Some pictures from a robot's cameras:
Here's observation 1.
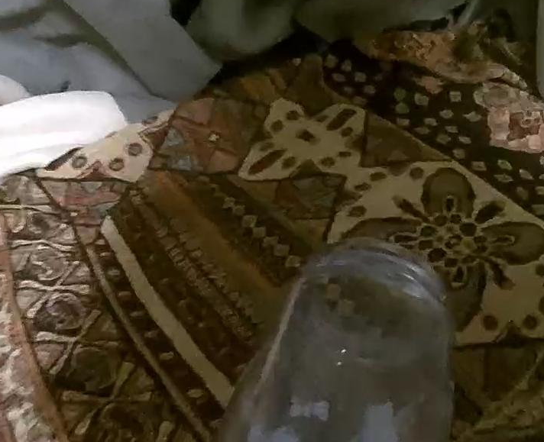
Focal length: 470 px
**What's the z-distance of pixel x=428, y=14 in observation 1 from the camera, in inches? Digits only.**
12.3

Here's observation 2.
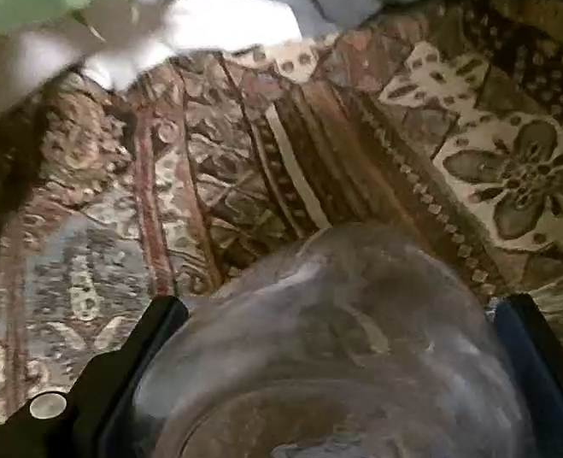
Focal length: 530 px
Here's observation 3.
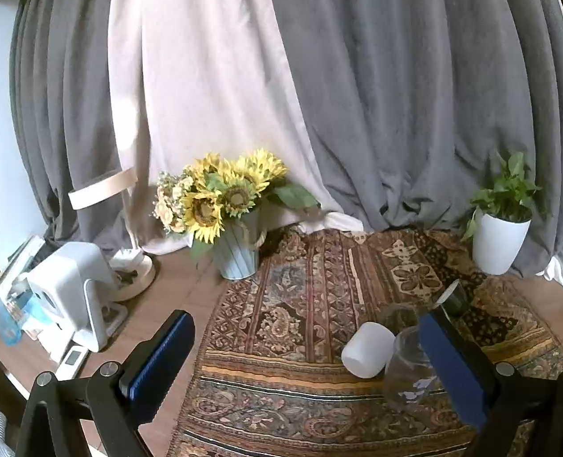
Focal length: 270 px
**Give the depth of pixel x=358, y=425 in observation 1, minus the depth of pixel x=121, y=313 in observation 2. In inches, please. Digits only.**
-7.3

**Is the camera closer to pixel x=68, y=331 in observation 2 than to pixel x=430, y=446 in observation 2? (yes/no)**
No.

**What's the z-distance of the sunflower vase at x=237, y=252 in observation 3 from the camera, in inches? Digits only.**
22.7

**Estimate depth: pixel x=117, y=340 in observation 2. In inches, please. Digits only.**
11.1

